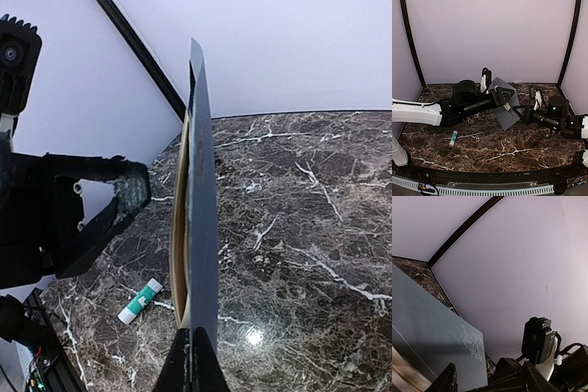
### Which has the lower depth value, the glue stick at x=140, y=300 or the point at x=173, y=161? Format: JSON
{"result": "glue stick at x=140, y=300"}

### Could you check which is nearer to the camera, the point at x=43, y=130 or the point at x=360, y=228? Format: JSON
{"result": "point at x=360, y=228"}

### The point at x=342, y=47 is how far from the camera? (in cm) Format: JSON
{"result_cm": 44.4}

### I'm trying to tell which is farther from the camera, the point at x=275, y=228 or the point at x=346, y=234. Format: JSON
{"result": "point at x=275, y=228"}

### how far away is the point at x=132, y=328 from the camera in this shot
(in cm) Format: JSON
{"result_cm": 41.1}

